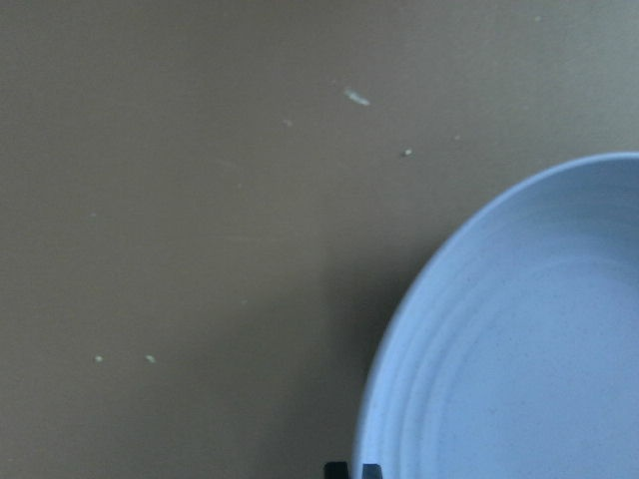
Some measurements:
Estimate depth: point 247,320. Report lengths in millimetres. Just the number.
171
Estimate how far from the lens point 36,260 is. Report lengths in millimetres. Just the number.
160
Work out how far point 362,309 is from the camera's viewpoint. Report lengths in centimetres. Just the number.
17.8
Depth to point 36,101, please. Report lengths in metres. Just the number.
0.160
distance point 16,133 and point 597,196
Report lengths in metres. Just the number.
0.213
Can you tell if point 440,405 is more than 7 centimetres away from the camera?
Yep
